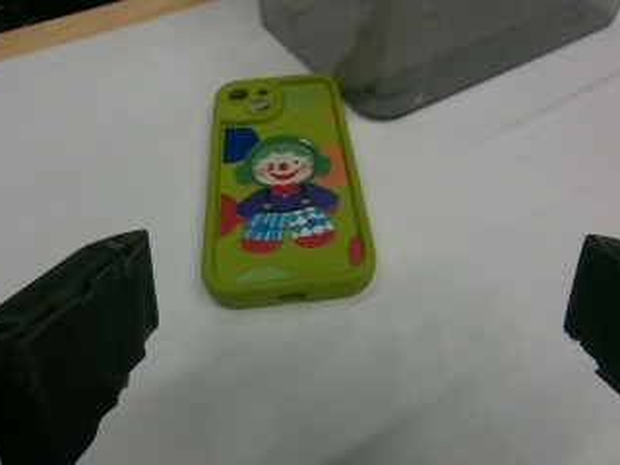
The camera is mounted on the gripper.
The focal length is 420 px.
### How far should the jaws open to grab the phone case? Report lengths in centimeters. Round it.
7

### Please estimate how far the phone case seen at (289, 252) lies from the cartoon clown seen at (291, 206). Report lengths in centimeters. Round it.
3

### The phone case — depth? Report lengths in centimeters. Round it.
19

